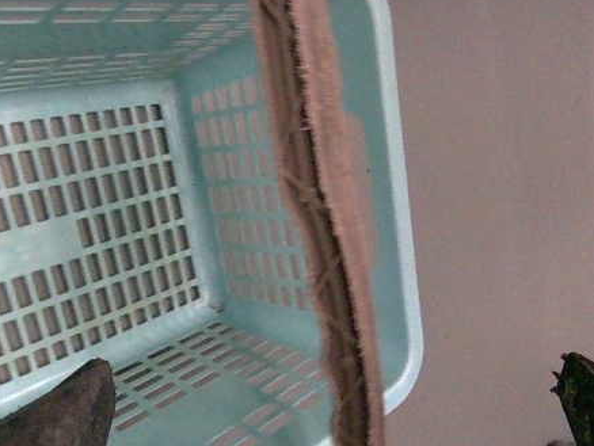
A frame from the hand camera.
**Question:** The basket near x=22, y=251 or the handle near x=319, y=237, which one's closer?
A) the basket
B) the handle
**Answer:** B

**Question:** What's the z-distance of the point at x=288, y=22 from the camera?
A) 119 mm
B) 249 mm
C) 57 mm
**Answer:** A

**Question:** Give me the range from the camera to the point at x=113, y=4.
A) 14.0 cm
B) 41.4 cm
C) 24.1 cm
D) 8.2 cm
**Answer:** C

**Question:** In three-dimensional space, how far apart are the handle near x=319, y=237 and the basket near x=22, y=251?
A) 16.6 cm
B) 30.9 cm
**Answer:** B

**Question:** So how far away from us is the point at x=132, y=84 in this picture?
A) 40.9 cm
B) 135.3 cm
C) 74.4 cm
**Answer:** A

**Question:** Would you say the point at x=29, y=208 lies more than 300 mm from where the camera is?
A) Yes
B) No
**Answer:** A

